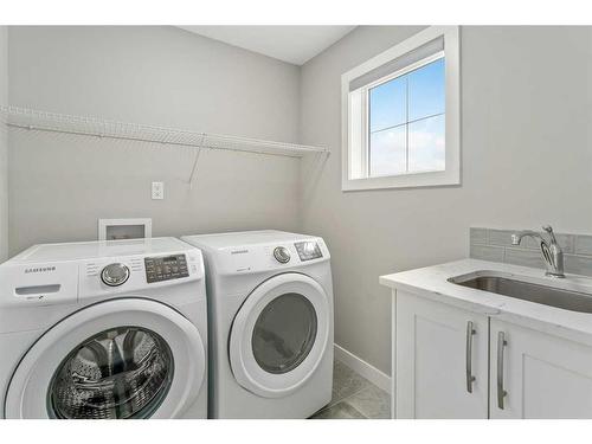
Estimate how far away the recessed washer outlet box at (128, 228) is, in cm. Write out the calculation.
Opposite edges: (97, 229), (152, 228)
True size ≈ 34.2 cm
Size in pixels = √((152 - 97)² + (229 - 228)²) = 55 px
Focal length ≈ 290 px
Depth = focal length · true size / size in pixels = 290 · 34.2 / 55 = 180.3 cm
